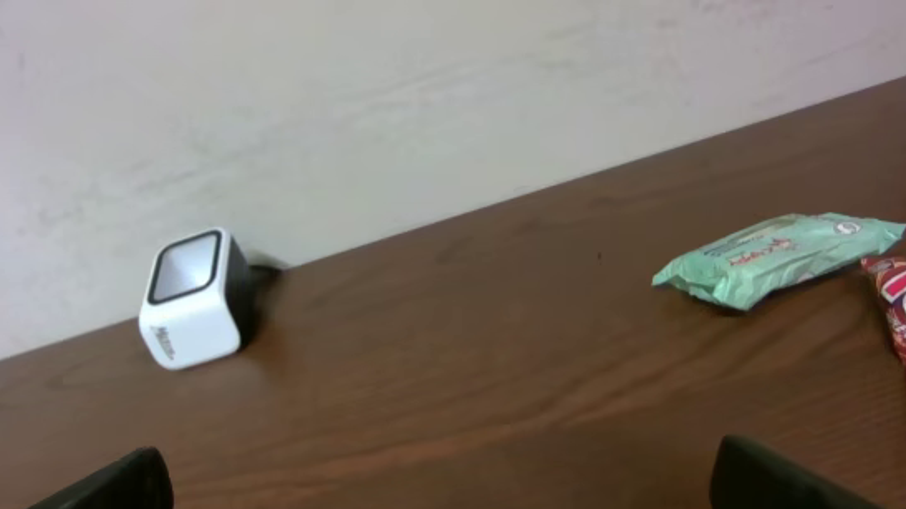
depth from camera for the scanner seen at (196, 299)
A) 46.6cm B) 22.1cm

A) 46.6cm

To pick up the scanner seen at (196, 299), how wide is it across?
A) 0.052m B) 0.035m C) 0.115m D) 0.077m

C) 0.115m

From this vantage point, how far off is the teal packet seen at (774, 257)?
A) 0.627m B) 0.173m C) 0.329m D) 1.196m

C) 0.329m

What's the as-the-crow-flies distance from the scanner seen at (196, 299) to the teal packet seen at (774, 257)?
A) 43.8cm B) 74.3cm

A) 43.8cm

